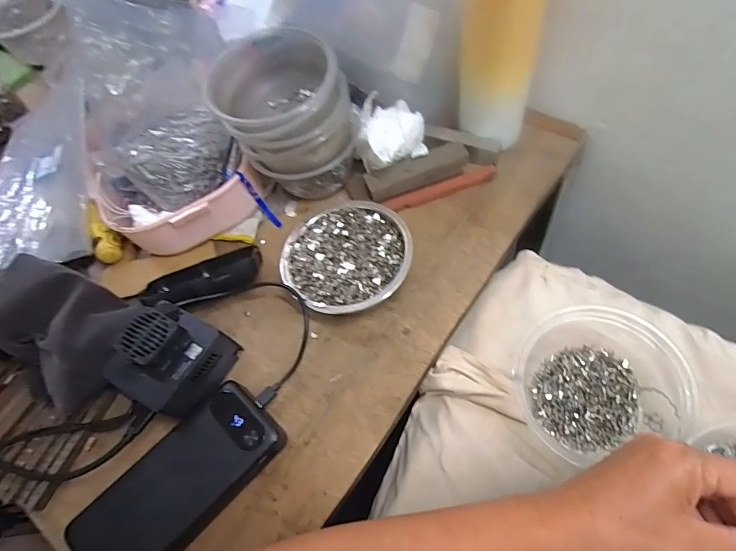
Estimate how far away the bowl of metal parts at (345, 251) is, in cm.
39.5
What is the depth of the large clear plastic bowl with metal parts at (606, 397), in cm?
35.4
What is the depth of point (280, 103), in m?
0.36
